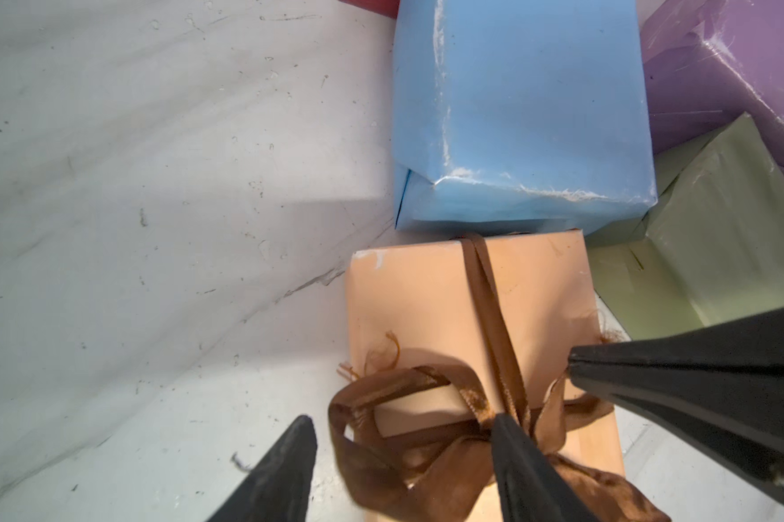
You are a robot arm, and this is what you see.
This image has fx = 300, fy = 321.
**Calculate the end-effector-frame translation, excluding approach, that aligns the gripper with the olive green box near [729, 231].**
Correction is 20.2cm to the right and 1.9cm up.

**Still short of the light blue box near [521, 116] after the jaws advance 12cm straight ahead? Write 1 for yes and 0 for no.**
0

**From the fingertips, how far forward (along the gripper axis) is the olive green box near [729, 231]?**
Approximately 11.4cm.

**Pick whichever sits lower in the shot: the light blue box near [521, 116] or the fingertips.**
The fingertips are lower in the shot.

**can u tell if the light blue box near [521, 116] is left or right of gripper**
My answer: right.

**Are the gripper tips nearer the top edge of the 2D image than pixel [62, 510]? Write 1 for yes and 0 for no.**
1.

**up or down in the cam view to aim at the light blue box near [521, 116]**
Looks like up.

